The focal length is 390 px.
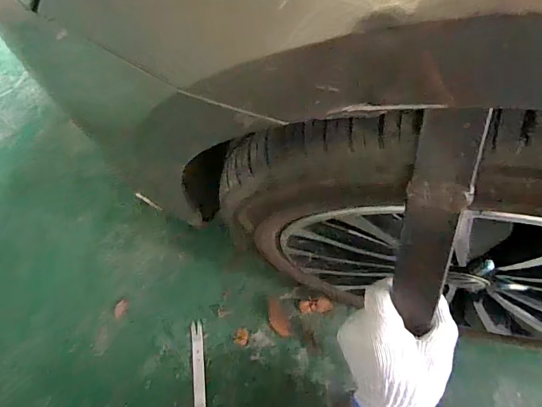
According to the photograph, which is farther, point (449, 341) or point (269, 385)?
point (269, 385)

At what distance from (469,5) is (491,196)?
162 mm

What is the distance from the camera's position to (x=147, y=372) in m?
0.805

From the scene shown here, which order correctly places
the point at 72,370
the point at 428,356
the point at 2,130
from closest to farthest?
the point at 428,356
the point at 72,370
the point at 2,130

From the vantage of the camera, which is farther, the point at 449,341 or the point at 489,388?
the point at 489,388

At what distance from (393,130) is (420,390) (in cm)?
22.2

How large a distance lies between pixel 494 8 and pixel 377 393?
0.313 m

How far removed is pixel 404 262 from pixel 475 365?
0.583 m

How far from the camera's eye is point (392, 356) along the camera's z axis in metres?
0.339

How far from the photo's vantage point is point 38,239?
0.951 metres

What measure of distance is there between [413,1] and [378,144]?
13.8 cm

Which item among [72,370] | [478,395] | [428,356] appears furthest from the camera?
[72,370]

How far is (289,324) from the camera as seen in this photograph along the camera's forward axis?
0.825 m

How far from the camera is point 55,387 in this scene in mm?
820

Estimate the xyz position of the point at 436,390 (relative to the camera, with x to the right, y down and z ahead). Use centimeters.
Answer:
(14.3, 16.1, 34.7)

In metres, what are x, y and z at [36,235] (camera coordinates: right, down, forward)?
(-0.590, 0.080, 0.956)

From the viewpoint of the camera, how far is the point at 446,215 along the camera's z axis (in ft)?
0.937

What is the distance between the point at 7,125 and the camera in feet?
3.562

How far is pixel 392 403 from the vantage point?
34.6 cm

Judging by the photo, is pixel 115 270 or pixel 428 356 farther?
pixel 115 270

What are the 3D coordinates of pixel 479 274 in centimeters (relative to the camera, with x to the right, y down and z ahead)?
(25.7, 8.7, 49.5)

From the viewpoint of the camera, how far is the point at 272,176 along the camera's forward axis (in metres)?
0.379

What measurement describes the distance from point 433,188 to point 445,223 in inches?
1.12
